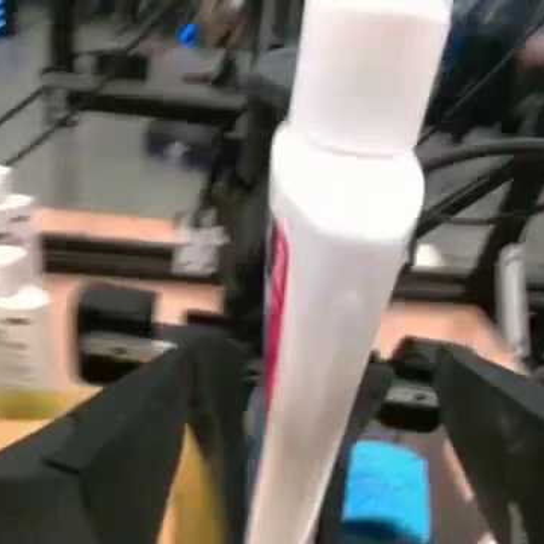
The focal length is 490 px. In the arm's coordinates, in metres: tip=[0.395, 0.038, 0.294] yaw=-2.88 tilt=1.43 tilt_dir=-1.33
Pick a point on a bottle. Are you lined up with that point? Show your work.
Bottle: at (339, 257)
Where the gripper would land, going straight down: (309, 362)
Offset right in the picture ≈ 0.000 m
Offset up in the picture ≈ -0.003 m
Picture right, in the arm's axes = (cos(yaw), sin(yaw)) = (cos(-2.88), sin(-2.88)) = (-0.966, -0.259)
Picture up, in the arm's axes = (-sin(yaw), cos(yaw)) = (0.259, -0.966)
Move = offset right * picture right + offset up * picture up = 0.000 * (-0.966, -0.259) + (-0.003) * (0.259, -0.966) = (-0.001, 0.003) m
Target = tip + move = (0.395, 0.038) + (-0.001, 0.003) = (0.394, 0.041) m
Length of the move = sqrt((-0.001)^2 + 0.003^2) = 0.003 m
Lined up (within 0.02 m)? 0.003 < 0.02, so yes
